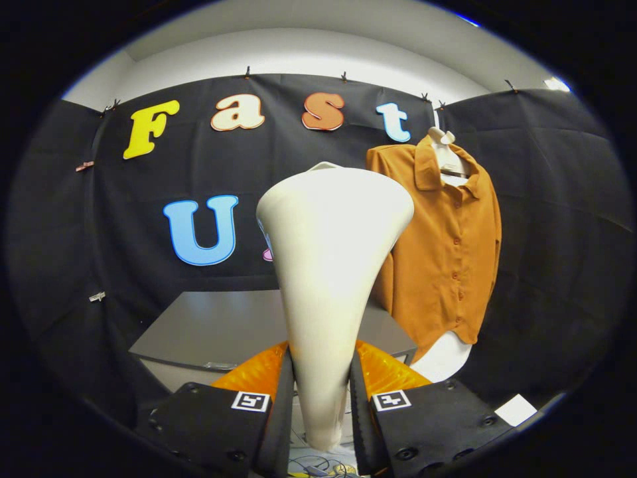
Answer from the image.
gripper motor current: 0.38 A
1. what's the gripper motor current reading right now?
0.38 A
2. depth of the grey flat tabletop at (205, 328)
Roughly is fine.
The grey flat tabletop at (205, 328) sits about 37 cm away.
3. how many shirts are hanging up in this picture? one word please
one
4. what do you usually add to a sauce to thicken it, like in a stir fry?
a cornstarch slurry
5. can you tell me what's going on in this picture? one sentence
a gripper holds a white cone-shaped object in front of a black curtain with colorful letters on it, with a piece of clothing hanging to the right.
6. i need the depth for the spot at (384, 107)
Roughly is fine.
95 cm from the camera.
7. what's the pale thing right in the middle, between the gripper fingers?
a white cone-shaped object
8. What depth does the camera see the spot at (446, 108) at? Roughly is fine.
The camera is 102 cm from the spot at (446, 108).
